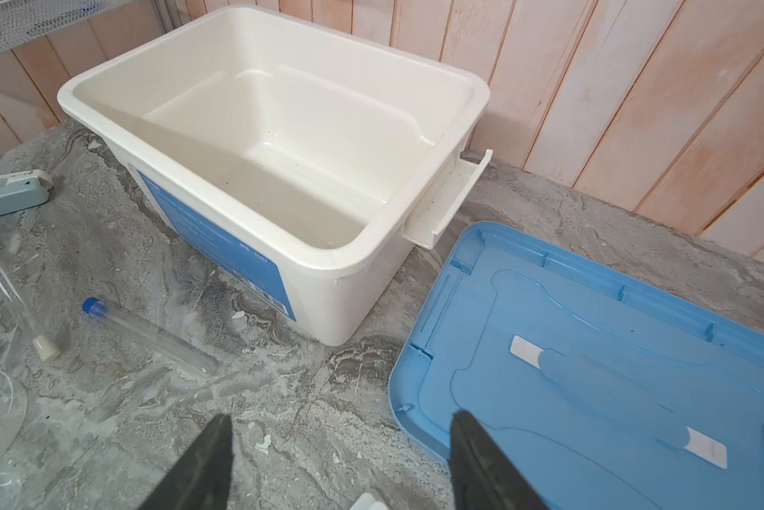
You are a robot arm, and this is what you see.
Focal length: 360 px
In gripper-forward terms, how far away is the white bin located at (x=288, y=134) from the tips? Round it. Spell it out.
forty-four centimetres
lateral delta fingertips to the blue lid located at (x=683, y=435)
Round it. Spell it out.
twenty-eight centimetres right
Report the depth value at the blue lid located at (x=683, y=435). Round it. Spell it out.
twenty-nine centimetres
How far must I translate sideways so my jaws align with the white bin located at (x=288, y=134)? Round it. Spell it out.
seven centimetres left
